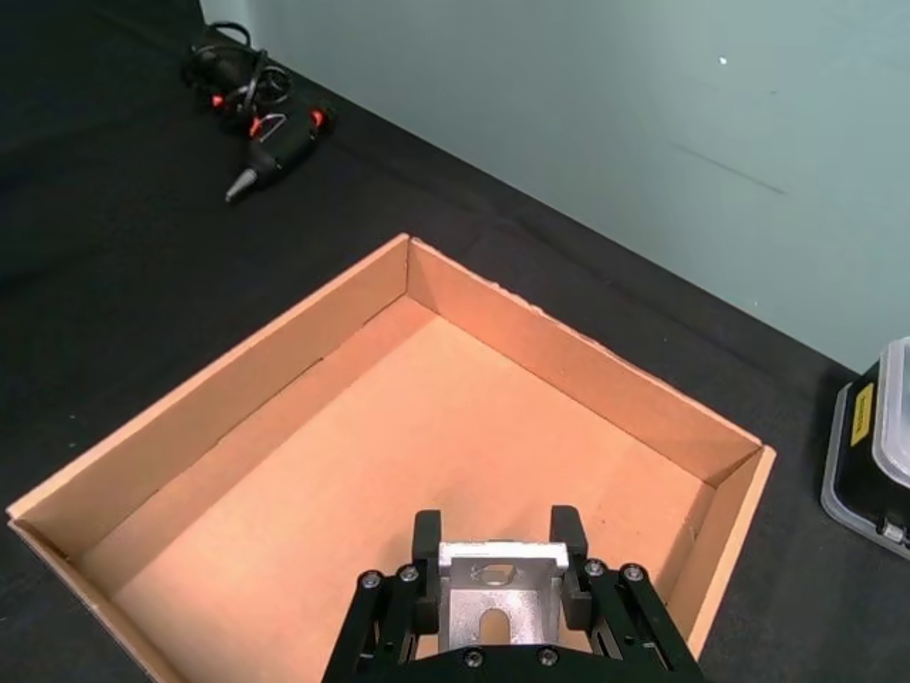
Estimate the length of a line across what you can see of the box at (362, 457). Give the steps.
Real size ≈ 26.3 cm
Edge pixels: (49, 480), (744, 431)
Apparent size = √((744 − 49)² + (480 − 431)²) = 697 px
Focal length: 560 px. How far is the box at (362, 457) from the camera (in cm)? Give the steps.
Distance from the camera = focal length × real size / apparent size = 560 × 26.3 / 697 = 21.1 cm
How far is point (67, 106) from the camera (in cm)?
40.1
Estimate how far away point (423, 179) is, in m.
0.395
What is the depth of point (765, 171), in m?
0.541
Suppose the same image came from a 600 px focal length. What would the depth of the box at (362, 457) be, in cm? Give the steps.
Distance from the camera = focal length × real size / apparent size = 600 × 26.3 / 697 = 22.6 cm
